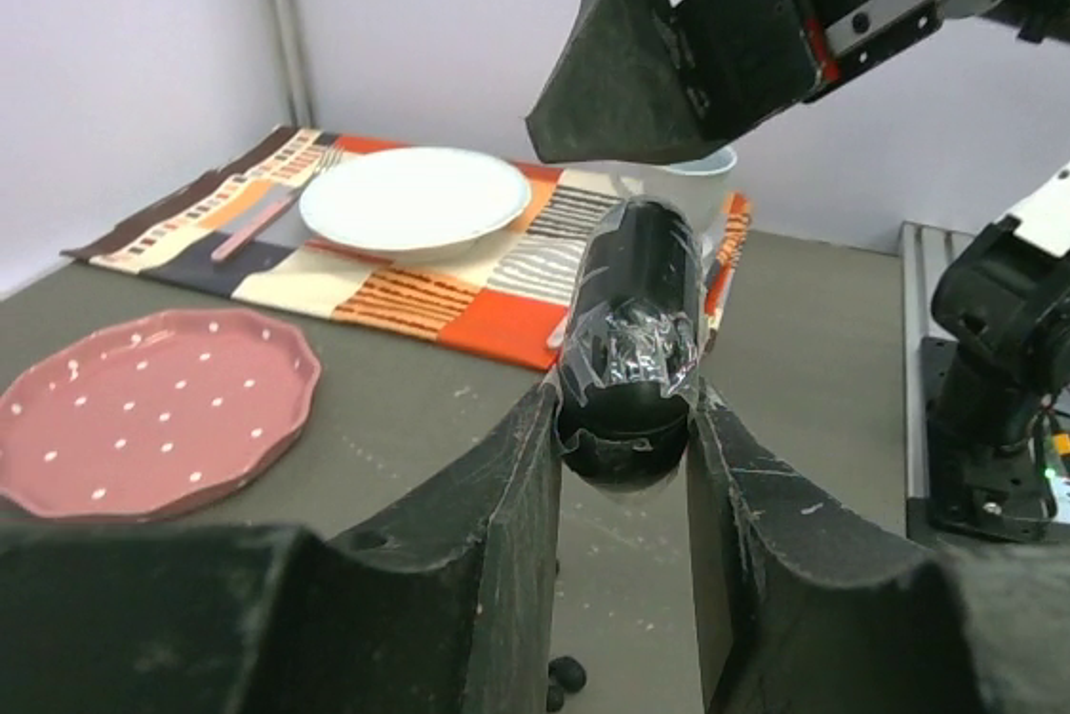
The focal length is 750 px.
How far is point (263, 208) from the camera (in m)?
0.733
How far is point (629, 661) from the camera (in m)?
0.379
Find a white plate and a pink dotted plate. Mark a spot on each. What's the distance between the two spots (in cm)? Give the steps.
White plate: pixel (395, 200), depth ≈ 72.7 cm
Pink dotted plate: pixel (158, 414), depth ≈ 48.8 cm
Difference in the image plane ≈ 19.4 cm
Depth difference = 72.7 - 48.8 = 23.9 cm
Total distance = √(difference in the image plane² + depth difference²) = √(19.4² + 23.9²) = 30.8 cm
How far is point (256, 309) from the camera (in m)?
0.600
